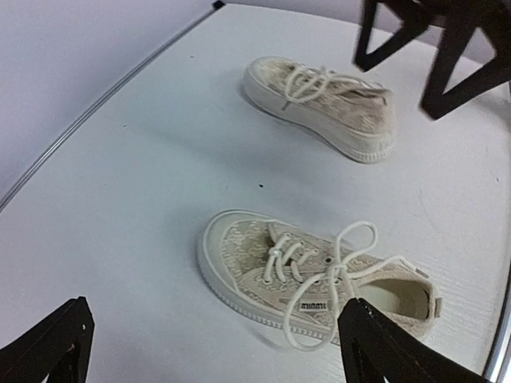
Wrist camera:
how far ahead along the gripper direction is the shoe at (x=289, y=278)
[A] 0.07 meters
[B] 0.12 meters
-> B
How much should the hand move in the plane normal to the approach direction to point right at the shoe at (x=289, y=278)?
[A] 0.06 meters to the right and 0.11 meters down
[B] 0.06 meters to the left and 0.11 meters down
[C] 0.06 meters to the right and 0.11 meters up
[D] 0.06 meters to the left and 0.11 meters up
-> A
